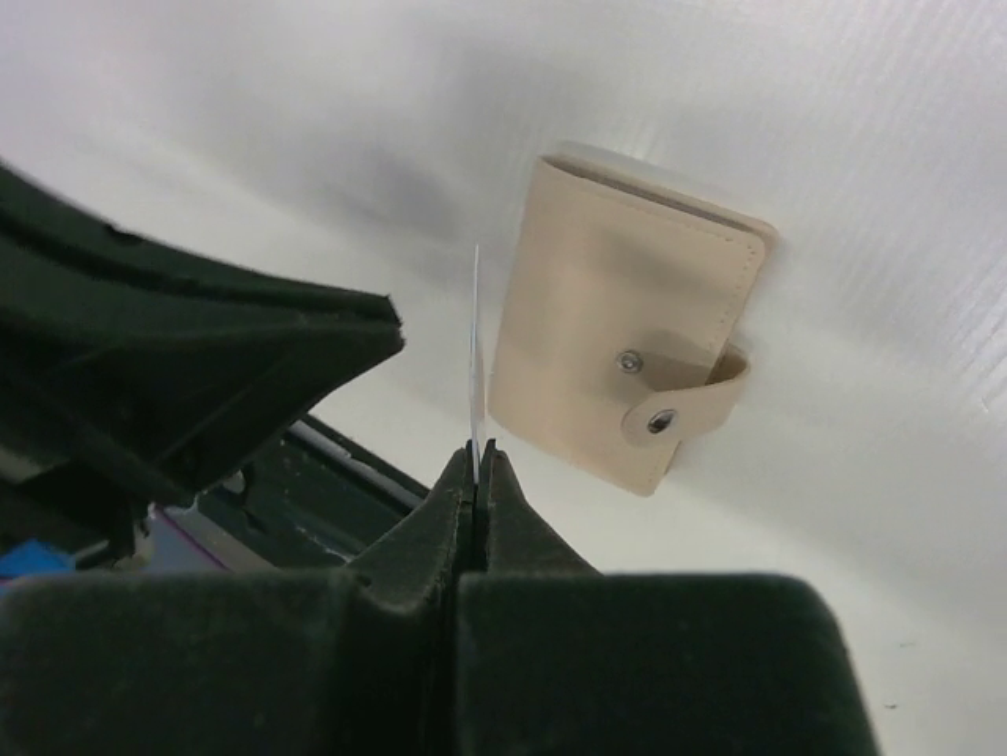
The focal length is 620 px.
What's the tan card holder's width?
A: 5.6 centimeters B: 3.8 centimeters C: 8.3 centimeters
C

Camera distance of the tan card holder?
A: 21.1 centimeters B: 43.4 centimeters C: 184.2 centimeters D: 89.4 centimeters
A

